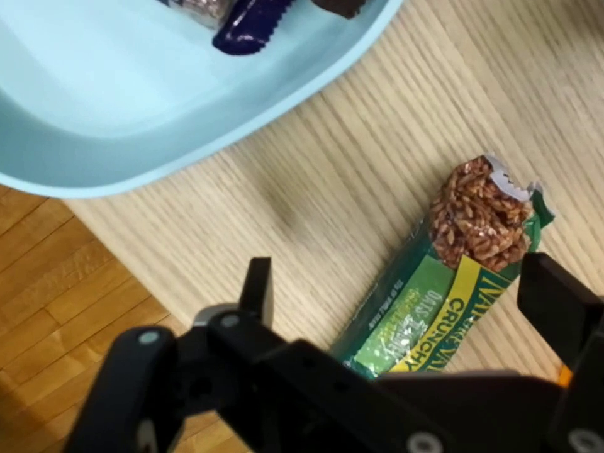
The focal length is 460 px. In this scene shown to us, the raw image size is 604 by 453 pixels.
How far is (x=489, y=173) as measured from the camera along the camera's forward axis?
0.544ft

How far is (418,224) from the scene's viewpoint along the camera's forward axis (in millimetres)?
184

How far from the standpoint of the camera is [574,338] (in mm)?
127

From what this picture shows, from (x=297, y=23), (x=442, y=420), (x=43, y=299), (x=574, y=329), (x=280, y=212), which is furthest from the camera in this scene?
(x=43, y=299)

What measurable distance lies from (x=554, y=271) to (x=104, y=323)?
46.71 inches

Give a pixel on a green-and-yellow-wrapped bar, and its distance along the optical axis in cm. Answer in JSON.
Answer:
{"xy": [419, 314], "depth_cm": 17.8}

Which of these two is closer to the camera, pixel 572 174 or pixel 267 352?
pixel 267 352

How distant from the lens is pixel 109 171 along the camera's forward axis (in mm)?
170

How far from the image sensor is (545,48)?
0.551ft

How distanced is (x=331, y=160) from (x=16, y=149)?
11.6 centimetres

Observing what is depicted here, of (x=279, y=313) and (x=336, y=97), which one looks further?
(x=279, y=313)

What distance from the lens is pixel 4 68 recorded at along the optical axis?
17.6 cm

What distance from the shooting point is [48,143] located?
6.95 inches

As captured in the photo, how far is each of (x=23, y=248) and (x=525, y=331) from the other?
1170 mm

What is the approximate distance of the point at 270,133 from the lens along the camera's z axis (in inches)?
7.19

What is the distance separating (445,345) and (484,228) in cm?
4.9

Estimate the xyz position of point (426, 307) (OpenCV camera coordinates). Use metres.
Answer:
(0.048, 0.031, 0.177)

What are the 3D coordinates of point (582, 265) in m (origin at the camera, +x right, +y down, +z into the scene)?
(0.118, 0.017, 0.192)
